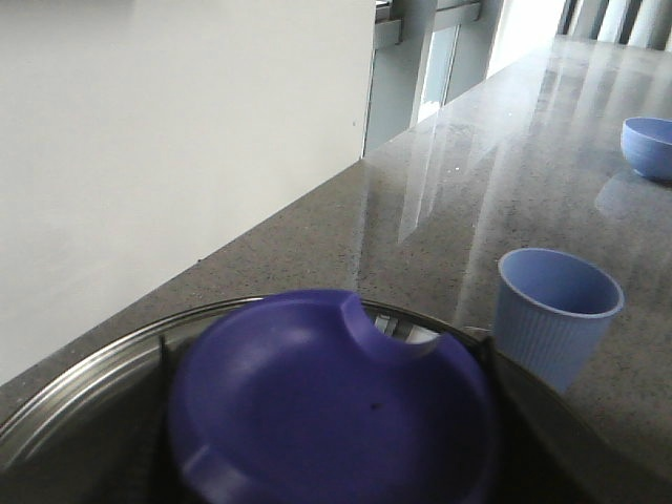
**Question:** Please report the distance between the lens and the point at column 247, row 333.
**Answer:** About 10.0cm.

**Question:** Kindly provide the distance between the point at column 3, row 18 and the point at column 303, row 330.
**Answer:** approx 30.3cm

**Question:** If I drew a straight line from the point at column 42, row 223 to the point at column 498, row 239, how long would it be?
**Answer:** Best guess: 47.7cm.

